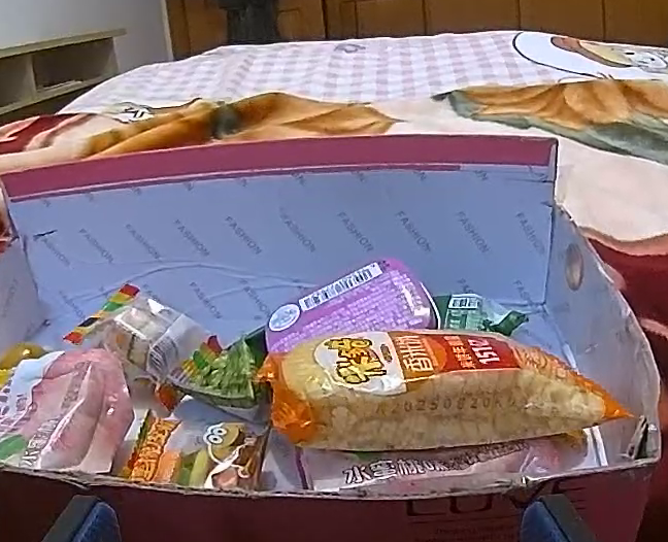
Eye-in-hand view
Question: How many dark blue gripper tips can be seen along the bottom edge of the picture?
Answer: There are two dark blue gripper tips.

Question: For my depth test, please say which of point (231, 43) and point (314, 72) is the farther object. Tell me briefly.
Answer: Probably point (231, 43).

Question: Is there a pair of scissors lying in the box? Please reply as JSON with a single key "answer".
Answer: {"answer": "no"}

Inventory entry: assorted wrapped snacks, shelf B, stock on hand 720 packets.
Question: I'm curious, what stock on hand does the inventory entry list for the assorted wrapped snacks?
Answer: The entry lists 720 packets on hand.

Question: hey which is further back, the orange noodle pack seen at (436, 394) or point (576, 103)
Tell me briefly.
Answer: Farther: point (576, 103)

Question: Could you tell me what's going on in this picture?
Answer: An open cardboard box with a pale printed lining holds an assortment of colourful wrapped packets, including a long orange one lying on top. Behind it is bedding with a checked pattern and large leafy or floral shapes. Two dark blue tips poke in at the bottom edge.

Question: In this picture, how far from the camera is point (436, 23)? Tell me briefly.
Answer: Point (436, 23) sits about 267.0 centimeters away.

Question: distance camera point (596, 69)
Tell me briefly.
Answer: Somewhere near 77.5 centimeters.

